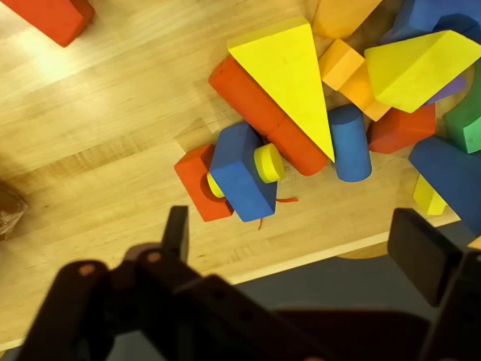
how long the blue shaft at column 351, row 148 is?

8.4 cm

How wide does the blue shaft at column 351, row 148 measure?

3.4 cm

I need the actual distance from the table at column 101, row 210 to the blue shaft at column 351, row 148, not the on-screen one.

31.7 cm

